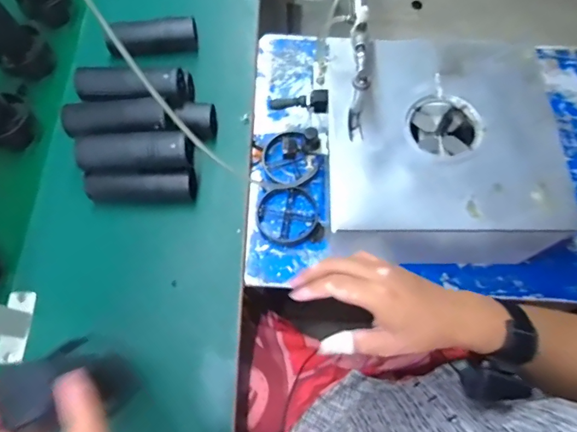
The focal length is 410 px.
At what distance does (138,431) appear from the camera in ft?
1.847

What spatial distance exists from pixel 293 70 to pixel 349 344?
1.861 ft

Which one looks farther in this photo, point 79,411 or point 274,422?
point 274,422

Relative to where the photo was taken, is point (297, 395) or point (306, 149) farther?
point (297, 395)

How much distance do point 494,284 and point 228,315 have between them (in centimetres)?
41.8

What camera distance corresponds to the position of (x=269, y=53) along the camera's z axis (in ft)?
2.641

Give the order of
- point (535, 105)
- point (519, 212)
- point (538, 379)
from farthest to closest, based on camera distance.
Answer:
point (535, 105) > point (519, 212) > point (538, 379)

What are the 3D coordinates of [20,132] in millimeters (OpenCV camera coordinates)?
(-463, -144, 717)

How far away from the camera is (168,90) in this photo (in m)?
0.651

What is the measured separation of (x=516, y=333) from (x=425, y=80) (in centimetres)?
35.6

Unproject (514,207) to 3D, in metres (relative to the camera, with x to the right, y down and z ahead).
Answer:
(0.283, -0.010, 0.515)

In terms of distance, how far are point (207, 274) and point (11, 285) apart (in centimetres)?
29.6

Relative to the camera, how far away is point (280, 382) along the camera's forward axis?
0.656 meters

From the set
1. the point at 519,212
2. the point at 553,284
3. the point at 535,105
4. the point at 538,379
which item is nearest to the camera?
the point at 538,379

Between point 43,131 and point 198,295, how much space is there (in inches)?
16.71

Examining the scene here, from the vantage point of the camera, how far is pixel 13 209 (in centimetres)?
71.7

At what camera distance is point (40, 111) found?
0.779 m

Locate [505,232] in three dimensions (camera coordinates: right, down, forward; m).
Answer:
(0.269, 0.020, 0.511)

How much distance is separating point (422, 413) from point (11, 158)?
2.481 ft

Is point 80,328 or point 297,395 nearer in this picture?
point 80,328

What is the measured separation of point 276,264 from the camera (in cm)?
65.6

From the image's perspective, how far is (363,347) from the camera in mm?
397

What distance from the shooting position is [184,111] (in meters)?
0.676
